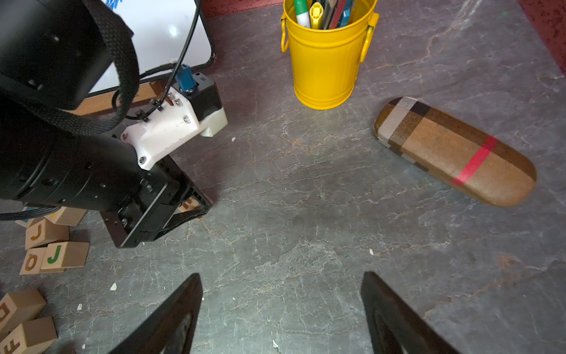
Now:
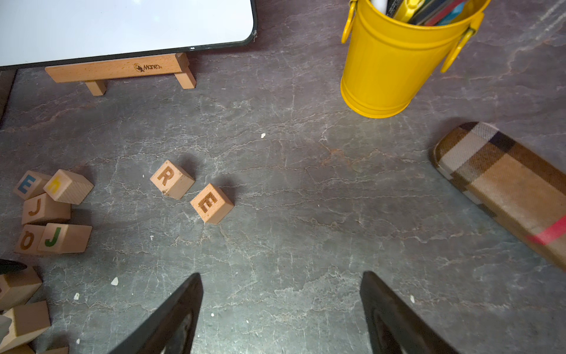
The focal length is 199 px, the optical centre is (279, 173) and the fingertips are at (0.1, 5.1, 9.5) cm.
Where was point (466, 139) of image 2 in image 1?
[394, 112]
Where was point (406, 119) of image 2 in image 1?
[351, 106]
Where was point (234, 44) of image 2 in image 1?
[198, 67]
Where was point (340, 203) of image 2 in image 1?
[303, 184]
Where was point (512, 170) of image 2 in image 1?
[430, 129]
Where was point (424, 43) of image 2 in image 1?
[336, 41]
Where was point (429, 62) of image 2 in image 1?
[347, 56]
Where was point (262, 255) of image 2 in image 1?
[241, 239]
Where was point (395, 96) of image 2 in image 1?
[333, 87]
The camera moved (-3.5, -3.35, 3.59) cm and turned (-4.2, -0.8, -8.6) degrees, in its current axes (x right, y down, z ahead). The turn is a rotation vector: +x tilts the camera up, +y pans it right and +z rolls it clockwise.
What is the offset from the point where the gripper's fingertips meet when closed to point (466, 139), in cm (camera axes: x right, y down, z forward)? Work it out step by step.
Same point in image 1: (394, 112)
Lens distortion: small
Corrected for the turn = (394, 112) rotated by (4.2, 0.8, 8.6) degrees = (410, 114)
Parallax in x = 410 − 466 = -56 px
Pixels from centre = 410 − 279 = 131 px
Depth = (focal length × move right − pixels from centre × move ahead) ÷ parallax = (199 × (-3.5) − 131 × 3.59) ÷ (-56) = (-696.5 − 470.29) ÷ (-56) = -1166.79 ÷ (-56) = 20.8 cm
Right of the camera ≈ 19.7 cm
Down from the camera ≈ -3.3 cm
From the fingertips = (right, down, depth) − fingertips = (19.7, -3.3, 20.8) − (0.1, 5.1, 9.5) = (19.6, -8.4, 11.3) cm
Would the fingertips close on that exact spot? no
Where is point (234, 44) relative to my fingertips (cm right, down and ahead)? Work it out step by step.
Same point in image 1: (198, 67)
Lens distortion: small
Corrected for the turn = (198, 67) rotated by (4.2, 0.8, 8.6) degrees = (216, 37)
Parallax in x = 216 − 234 = -18 px
Pixels from centre = 216 − 279 = -63 px
Depth = (focal length × move right − pixels from centre × move ahead) ÷ parallax = (199 × (-3.5) − (-63) × 3.59) ÷ (-18) = (-696.5 − (-226.17)) ÷ (-18) = -470.33 ÷ (-18) = 26.1 cm
Right of the camera ≈ -5.9 cm
Down from the camera ≈ -15.7 cm
From the fingertips = (right, down, depth) − fingertips = (-5.9, -15.7, 26.1) − (0.1, 5.1, 9.5) = (-6.0, -20.8, 16.6) cm
Would the fingertips close on that exact spot? no
